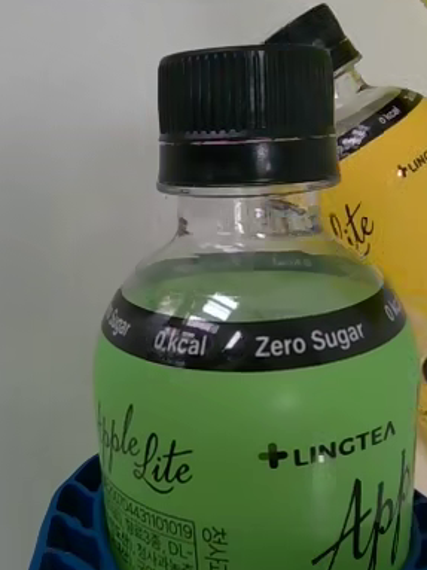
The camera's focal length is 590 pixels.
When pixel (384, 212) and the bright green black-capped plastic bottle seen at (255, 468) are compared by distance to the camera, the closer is the bright green black-capped plastic bottle seen at (255, 468).
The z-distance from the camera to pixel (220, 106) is 13.6 centimeters.
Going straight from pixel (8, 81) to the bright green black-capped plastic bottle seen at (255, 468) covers 13.8 centimeters.
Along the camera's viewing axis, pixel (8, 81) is 18.3 centimeters out.
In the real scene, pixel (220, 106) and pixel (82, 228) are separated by 7.3 centimeters, point to point.
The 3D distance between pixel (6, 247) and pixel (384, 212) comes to 11.7 centimeters.
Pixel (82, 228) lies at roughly 18.9 centimeters from the camera.
